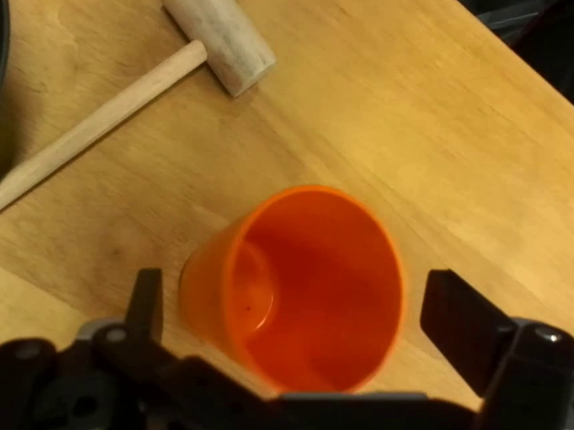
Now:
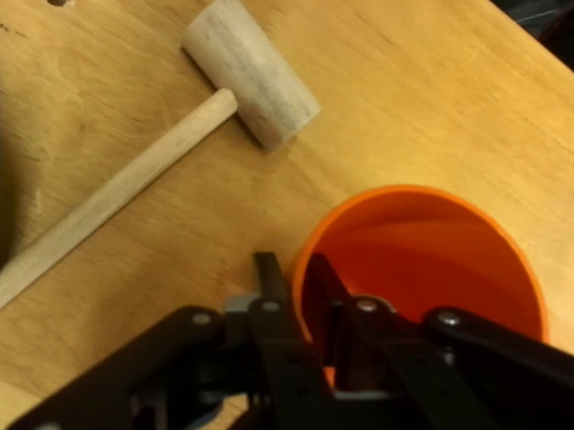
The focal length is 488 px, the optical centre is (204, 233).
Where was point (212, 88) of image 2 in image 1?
[186, 40]
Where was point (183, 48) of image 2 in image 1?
[164, 6]
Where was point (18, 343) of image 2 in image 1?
[17, 239]
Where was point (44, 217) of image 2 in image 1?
[41, 138]
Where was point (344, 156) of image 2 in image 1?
[300, 107]
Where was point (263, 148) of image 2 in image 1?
[229, 94]
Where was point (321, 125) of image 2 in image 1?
[279, 78]
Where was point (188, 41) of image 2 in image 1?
[167, 0]
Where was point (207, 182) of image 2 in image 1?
[180, 120]
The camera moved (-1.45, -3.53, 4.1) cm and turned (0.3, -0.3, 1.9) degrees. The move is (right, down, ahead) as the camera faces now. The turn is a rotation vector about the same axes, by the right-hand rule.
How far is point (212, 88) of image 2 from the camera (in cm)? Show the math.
In image 1: (186, 40)
Lens distortion: small
With the camera's turn undone = (186, 40) rotated by (-0.3, 0.3, -1.9) degrees = (182, 44)
Shift in y = 44 - 88 = -44 px
Pixels from centre = 44 - 233 = -189 px
Depth = (focal length * move down - pixels from centre * move ahead) / shift = (488 * (-3.53) - (-189) * 4.1) / (-44) = (-1722.64 - (-774.9)) / (-44) = -947.74 / (-44) = 21.5 cm
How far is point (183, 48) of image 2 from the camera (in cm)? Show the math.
In image 1: (164, 6)
Lens distortion: small
With the camera's turn undone = (164, 6) rotated by (-0.3, 0.3, -1.9) degrees = (159, 11)
Shift in y = 11 - 48 = -37 px
Pixels from centre = 11 - 233 = -222 px
Depth = (focal length * move down - pixels from centre * move ahead) / shift = (488 * (-3.53) - (-222) * 4.1) / (-37) = (-1722.64 - (-910.2)) / (-37) = -812.44 / (-37) = 22.0 cm
